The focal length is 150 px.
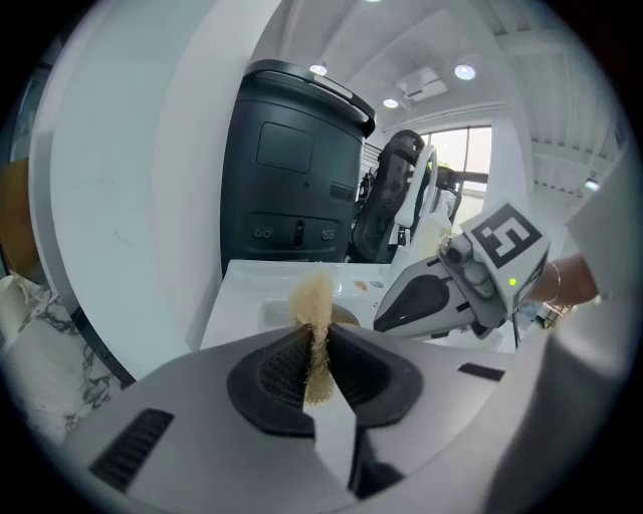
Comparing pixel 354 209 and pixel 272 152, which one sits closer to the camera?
pixel 272 152

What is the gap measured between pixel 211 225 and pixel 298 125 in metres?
0.358

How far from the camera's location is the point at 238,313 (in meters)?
0.210

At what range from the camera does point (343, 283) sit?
376mm

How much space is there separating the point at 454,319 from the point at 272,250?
456 mm

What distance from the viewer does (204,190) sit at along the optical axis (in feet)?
0.659

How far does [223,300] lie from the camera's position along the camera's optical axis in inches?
8.54

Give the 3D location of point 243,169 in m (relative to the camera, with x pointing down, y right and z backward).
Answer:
(-0.221, -0.200, -0.343)

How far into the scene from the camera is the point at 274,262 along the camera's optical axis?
1.168 ft

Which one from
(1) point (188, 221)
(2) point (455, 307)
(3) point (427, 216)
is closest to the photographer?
(2) point (455, 307)

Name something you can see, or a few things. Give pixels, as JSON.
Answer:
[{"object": "sponge", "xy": [313, 302]}]

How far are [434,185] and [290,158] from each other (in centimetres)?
39.5

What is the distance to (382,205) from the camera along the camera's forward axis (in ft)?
2.458

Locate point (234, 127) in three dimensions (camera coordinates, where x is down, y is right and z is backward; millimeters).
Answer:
(-326, -222, -295)

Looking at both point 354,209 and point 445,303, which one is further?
point 354,209

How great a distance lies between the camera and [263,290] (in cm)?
28.5

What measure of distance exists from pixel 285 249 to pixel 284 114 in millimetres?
404

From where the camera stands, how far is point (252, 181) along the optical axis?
0.365 m
